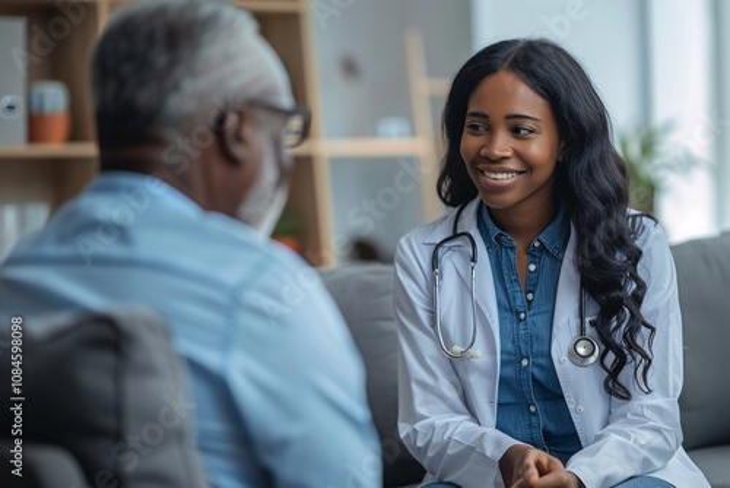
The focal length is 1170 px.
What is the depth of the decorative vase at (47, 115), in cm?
345.5
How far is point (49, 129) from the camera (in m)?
3.463
